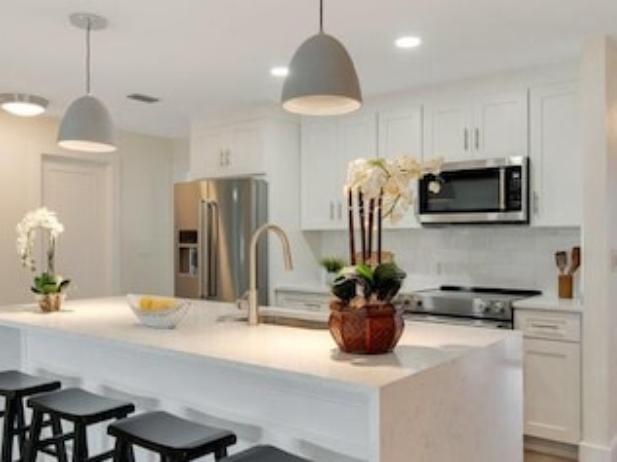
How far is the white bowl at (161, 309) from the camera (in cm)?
247.5
